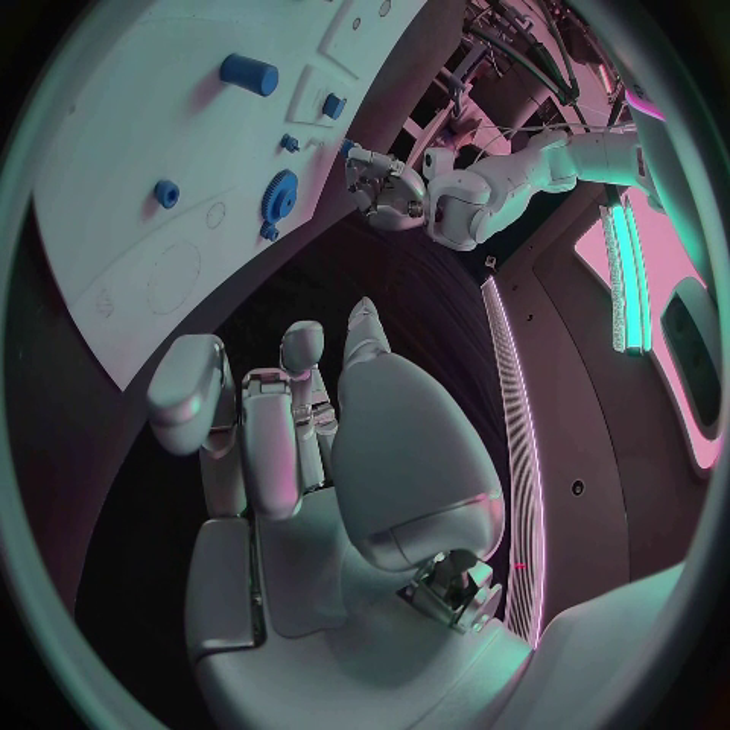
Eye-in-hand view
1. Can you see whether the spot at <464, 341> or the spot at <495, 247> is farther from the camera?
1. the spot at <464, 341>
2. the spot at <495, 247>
2. the spot at <495, 247>
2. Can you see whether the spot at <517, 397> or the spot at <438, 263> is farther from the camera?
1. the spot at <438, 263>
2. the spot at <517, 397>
1. the spot at <438, 263>
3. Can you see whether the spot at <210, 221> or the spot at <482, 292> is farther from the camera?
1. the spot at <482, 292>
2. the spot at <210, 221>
1. the spot at <482, 292>
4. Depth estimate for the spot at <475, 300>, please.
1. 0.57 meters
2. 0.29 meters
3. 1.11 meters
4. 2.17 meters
4. 2.17 meters
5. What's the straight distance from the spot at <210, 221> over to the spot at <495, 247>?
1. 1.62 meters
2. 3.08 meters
2. 3.08 meters
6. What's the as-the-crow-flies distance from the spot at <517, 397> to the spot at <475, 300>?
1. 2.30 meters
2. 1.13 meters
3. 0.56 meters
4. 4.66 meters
2. 1.13 meters
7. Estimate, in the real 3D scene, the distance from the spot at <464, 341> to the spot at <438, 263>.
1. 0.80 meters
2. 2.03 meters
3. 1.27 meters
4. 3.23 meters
1. 0.80 meters
